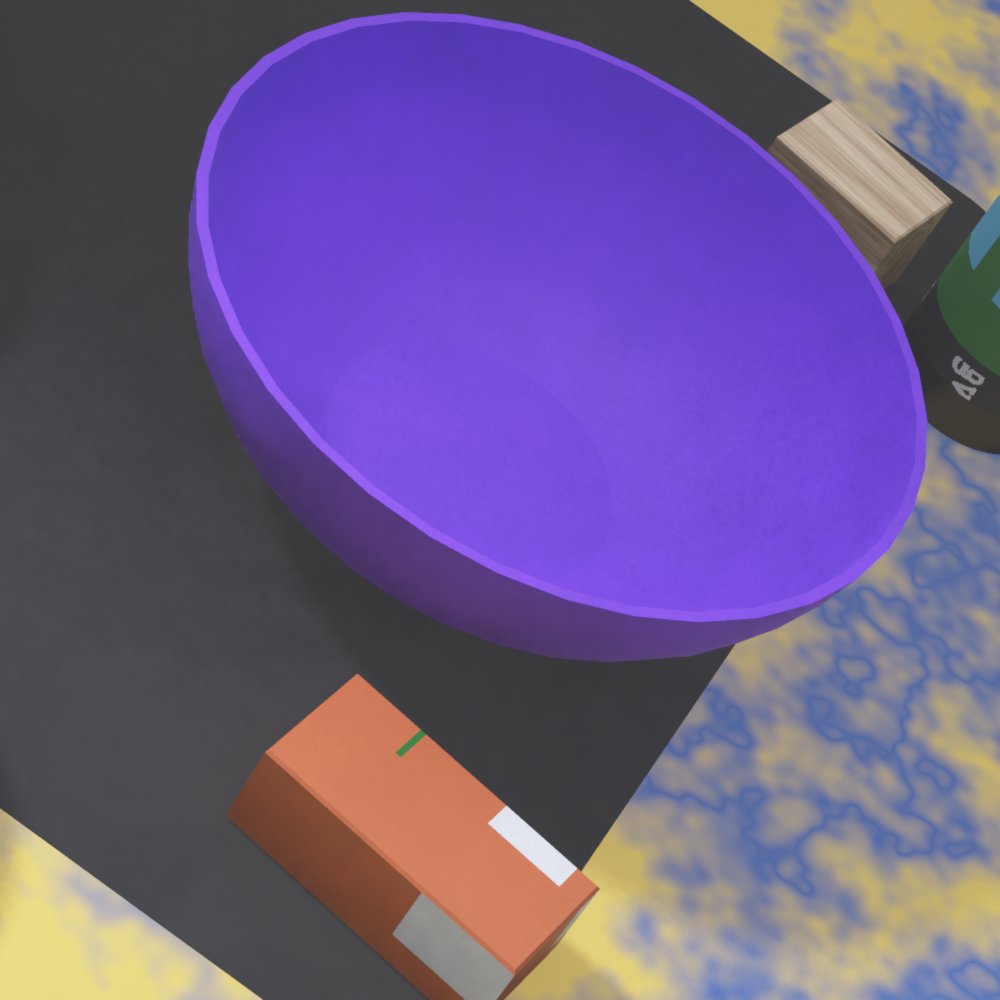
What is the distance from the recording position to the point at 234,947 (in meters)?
0.83

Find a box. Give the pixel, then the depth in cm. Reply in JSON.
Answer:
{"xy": [410, 849], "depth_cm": 83.1}

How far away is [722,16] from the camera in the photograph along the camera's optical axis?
113.1 centimetres

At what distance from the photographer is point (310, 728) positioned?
0.84 metres

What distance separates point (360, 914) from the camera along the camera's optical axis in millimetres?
839

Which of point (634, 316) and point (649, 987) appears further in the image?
point (634, 316)

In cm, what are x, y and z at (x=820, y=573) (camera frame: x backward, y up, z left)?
(-91.8, -1.8, -8.0)

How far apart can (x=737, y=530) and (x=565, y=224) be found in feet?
0.33

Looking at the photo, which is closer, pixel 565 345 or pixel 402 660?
pixel 402 660

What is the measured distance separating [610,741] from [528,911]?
91mm

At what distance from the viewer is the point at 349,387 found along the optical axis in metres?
0.95

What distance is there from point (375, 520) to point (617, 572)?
0.12 m

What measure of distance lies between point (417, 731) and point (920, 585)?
0.20 metres

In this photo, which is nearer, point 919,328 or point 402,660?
point 402,660

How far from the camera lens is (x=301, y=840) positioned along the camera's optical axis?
83.9 cm

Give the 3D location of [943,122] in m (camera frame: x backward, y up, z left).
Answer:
(-1.143, 0.117, -0.137)

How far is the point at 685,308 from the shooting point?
39.05 inches

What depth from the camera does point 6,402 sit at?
90.5cm
